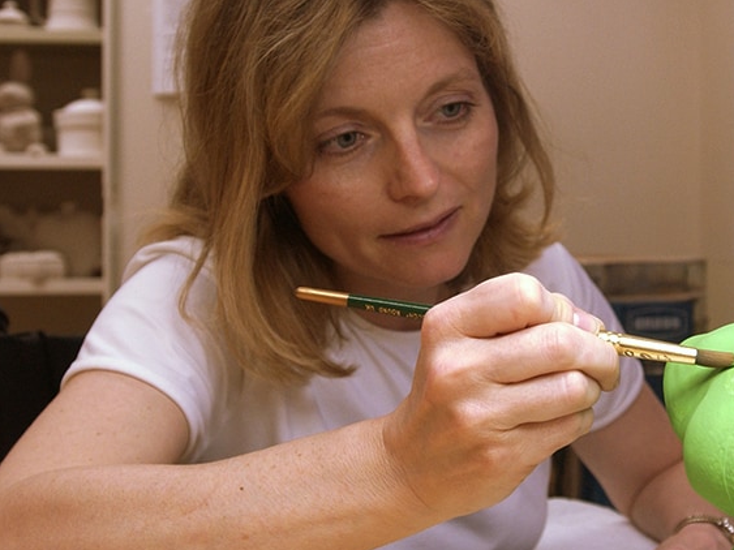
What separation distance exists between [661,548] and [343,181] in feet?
1.76

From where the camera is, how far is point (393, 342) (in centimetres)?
108

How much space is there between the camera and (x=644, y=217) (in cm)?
154

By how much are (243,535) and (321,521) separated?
6 cm

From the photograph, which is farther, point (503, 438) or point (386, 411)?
point (386, 411)

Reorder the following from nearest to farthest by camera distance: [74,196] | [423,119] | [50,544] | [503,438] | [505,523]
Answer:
[503,438]
[50,544]
[423,119]
[505,523]
[74,196]

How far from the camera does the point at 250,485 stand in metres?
0.69

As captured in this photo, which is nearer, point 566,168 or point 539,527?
point 539,527

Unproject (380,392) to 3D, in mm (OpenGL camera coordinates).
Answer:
(14, -127, -1067)

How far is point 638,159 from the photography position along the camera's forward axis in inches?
58.9

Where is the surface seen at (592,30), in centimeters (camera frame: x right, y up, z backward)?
(33, 36, -144)

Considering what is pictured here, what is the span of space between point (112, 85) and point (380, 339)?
1.41 metres

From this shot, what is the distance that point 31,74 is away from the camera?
259 centimetres

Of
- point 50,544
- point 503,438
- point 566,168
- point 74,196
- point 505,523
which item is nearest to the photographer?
point 503,438

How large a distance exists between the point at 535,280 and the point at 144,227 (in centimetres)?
65

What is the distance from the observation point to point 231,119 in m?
0.93

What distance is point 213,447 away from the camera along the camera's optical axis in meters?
1.03

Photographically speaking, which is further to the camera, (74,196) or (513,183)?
(74,196)

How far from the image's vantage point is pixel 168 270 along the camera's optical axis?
39.3 inches

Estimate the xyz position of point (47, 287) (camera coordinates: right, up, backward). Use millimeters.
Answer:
(-739, -29, -2407)

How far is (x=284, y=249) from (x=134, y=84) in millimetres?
1188

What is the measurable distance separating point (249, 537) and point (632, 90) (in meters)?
1.03

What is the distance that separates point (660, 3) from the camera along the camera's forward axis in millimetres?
1445
